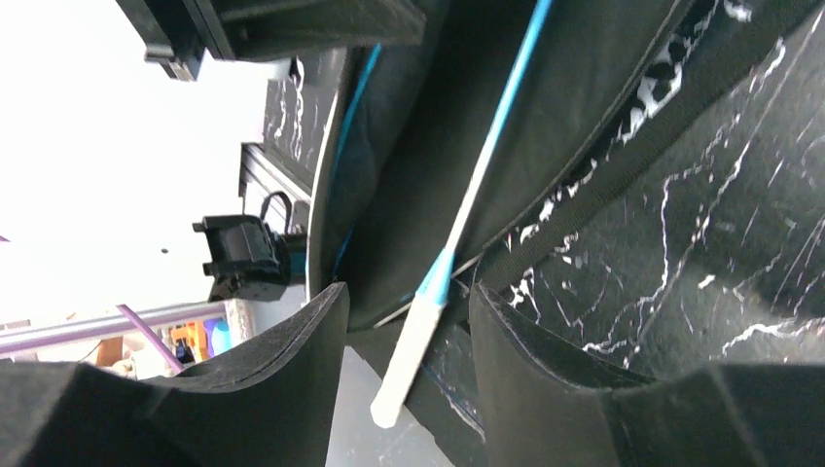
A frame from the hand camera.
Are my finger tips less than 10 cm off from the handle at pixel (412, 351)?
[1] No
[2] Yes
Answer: 1
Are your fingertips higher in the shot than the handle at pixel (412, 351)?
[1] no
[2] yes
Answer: 2
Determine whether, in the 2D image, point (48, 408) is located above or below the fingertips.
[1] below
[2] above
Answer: 1
